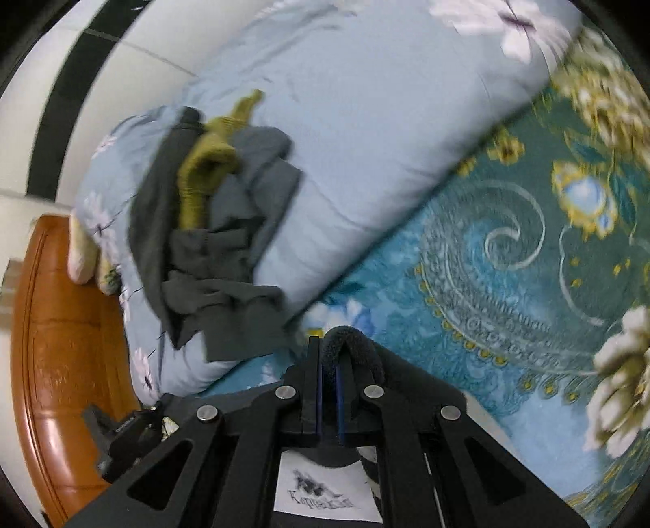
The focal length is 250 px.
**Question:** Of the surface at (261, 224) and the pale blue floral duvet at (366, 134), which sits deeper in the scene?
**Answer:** The surface at (261, 224).

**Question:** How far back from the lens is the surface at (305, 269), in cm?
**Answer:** 24.6 cm.

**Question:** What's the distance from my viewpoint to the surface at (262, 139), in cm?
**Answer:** 26.0 cm.

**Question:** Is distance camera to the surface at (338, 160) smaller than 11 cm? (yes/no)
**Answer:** No.

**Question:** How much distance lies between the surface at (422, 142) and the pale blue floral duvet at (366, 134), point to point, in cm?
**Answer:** 5.9 cm.

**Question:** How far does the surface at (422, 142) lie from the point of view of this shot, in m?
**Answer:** 0.182 m.

